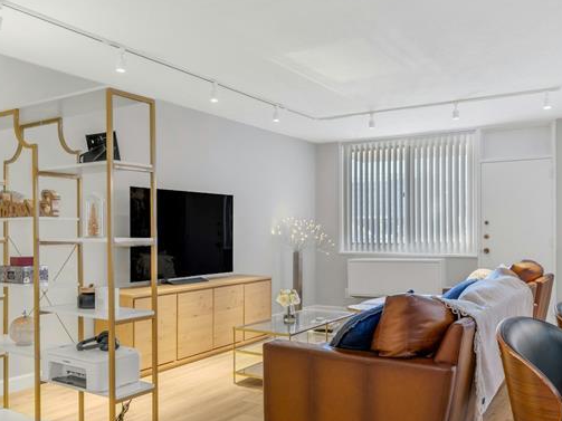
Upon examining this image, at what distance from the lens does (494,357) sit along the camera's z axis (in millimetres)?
3171

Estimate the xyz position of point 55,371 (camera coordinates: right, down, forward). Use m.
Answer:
(-1.18, 0.84, 2.68)

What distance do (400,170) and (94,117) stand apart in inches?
174

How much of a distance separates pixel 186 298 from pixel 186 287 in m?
0.11

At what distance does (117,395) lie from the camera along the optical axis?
8.16ft

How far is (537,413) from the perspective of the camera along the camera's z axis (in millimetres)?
1592

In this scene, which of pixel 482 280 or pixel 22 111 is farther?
pixel 482 280

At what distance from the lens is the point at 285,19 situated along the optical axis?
340 cm

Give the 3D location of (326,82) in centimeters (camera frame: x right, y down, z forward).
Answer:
(39, -112, 483)

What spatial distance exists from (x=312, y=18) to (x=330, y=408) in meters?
2.33

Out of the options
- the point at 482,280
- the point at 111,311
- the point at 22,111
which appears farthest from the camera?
the point at 482,280

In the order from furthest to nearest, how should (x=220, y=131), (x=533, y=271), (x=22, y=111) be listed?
(x=220, y=131) → (x=533, y=271) → (x=22, y=111)

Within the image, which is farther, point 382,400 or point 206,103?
point 206,103

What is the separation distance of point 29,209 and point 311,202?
17.5ft

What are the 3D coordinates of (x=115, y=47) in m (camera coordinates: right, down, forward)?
(-1.18, -1.15, 3.80)

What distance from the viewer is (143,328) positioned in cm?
450

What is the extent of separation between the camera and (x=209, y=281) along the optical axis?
548 centimetres

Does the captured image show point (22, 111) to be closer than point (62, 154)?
Yes

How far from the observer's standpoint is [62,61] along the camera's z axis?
13.5 ft

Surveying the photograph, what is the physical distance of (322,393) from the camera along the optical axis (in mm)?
2935

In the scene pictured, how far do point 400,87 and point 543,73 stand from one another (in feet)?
3.79

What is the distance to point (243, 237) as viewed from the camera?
645 centimetres

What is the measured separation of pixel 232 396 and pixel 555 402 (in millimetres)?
2824
